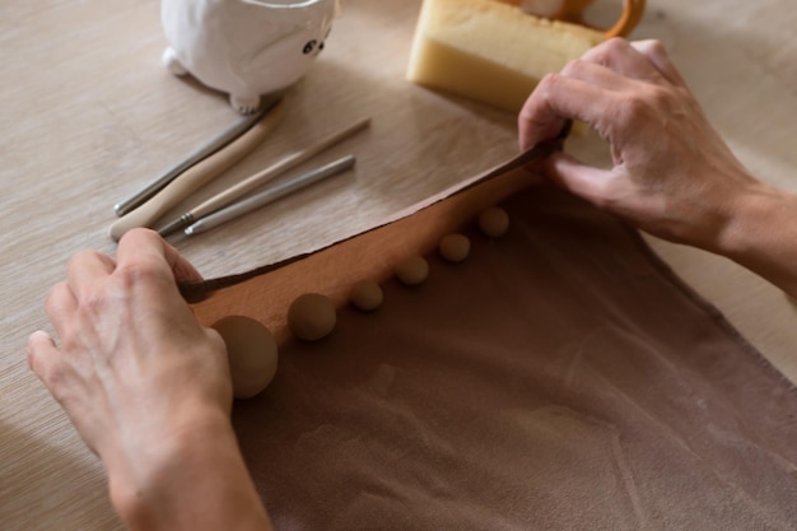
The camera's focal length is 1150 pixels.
The clay ball @ 248,354 is how far from the camera in inches? Answer in JSON. Answer: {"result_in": 24.9}
I need the width of the tool with wooden handle @ 199,175. Report lengths in inches. Answer in JSON. Answer: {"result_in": 0.5}
What is the longest measurement of the clay ball @ 248,354 in inches? Answer in JSON. Answer: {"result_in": 1.7}
Could you estimate how far the tool with wooden handle @ 199,175 is from the camera in inches? Answer in JSON. Answer: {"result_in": 28.8}
